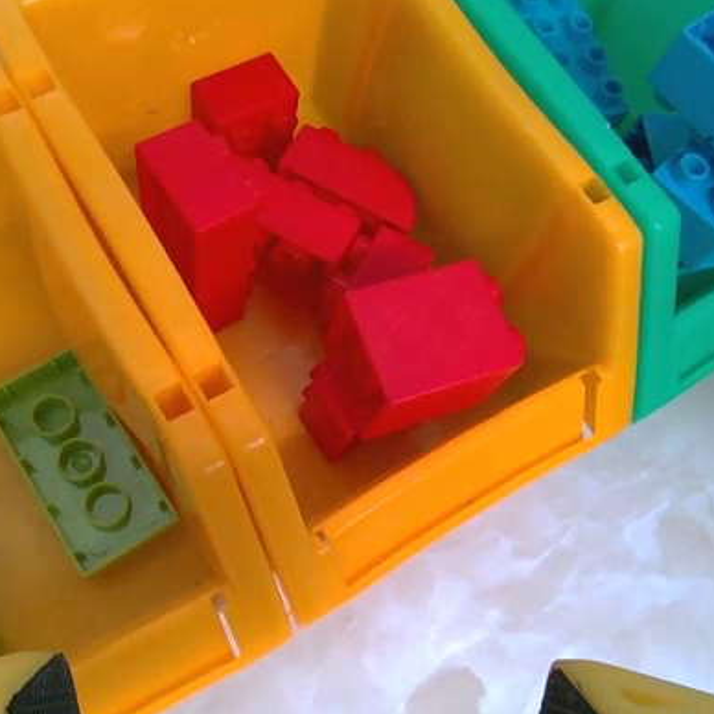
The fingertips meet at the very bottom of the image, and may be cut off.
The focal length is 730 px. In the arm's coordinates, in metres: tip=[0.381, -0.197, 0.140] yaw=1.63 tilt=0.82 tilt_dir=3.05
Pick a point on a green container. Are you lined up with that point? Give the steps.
Green container: at (703, 317)
Going straight down, the gripper lands at: (237, 693)
Error right in the image ≈ 0.136 m
Error up in the image ≈ 0.108 m
Image right, in the arm's axes = (cos(yaw), sin(yaw)) = (cos(1.63), sin(1.63)) = (-0.059, 0.998)
Image up, in the arm's axes = (-sin(yaw), cos(yaw)) = (-0.998, -0.059)
Move = error right · image right + error up · image up = 0.136 · (-0.059, 0.998) + 0.108 · (-0.998, -0.059) = (-0.116, 0.129) m
Goal = tip + move = (0.381, -0.197) + (-0.116, 0.129) = (0.265, -0.068) m
Distance to move = √((-0.116)² + 0.129²) = 0.173 m
Lined up (within 0.02 m)? 0.173 ≥ 0.02, so no
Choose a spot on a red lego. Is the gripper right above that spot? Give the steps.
Red lego: at (245, 102)
Going straight down, the gripper lands at: (237, 693)
Error right in the image ≈ -0.006 m
Error up in the image ≈ 0.182 m
Image right, in the arm's axes = (cos(yaw), sin(yaw)) = (cos(1.63), sin(1.63)) = (-0.059, 0.998)
Image up, in the arm's axes = (-sin(yaw), cos(yaw)) = (-0.998, -0.059)
Move = error right · image right + error up · image up = -0.006 · (-0.059, 0.998) + 0.182 · (-0.998, -0.059) = (-0.181, -0.017) m
Goal = tip + move = (0.381, -0.197) + (-0.181, -0.017) = (0.200, -0.214) m
Distance to move = √((-0.181)² + (-0.017)²) = 0.182 m
Lined up (within 0.02 m)? 0.182 ≥ 0.02, so no
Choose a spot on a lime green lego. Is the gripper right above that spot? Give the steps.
Lime green lego: at (105, 505)
Going straight down, the gripper lands at: (237, 693)
Error right in the image ≈ -0.041 m
Error up in the image ≈ 0.053 m
Image right, in the arm's axes = (cos(yaw), sin(yaw)) = (cos(1.63), sin(1.63)) = (-0.059, 0.998)
Image up, in the arm's axes = (-sin(yaw), cos(yaw)) = (-0.998, -0.059)
Move = error right · image right + error up · image up = -0.041 · (-0.059, 0.998) + 0.053 · (-0.998, -0.059) = (-0.050, -0.044) m
Goal = tip + move = (0.381, -0.197) + (-0.050, -0.044) = (0.331, -0.241) m
Distance to move = √((-0.050)² + (-0.044)²) = 0.067 m
Lined up (within 0.02 m)? 0.067 ≥ 0.02, so no
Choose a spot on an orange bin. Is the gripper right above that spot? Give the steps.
Orange bin: at (389, 65)
Going straight down, the gripper lands at: (237, 693)
Error right in the image ≈ 0.037 m
Error up in the image ≈ 0.186 m
Image right, in the arm's axes = (cos(yaw), sin(yaw)) = (cos(1.63), sin(1.63)) = (-0.059, 0.998)
Image up, in the arm's axes = (-sin(yaw), cos(yaw)) = (-0.998, -0.059)
Move = error right · image right + error up · image up = 0.037 · (-0.059, 0.998) + 0.186 · (-0.998, -0.059) = (-0.188, 0.026) m
Goal = tip + move = (0.381, -0.197) + (-0.188, 0.026) = (0.193, -0.171) m
Distance to move = √((-0.188)² + 0.026²) = 0.190 m
Lined up (within 0.02 m)? 0.190 ≥ 0.02, so no
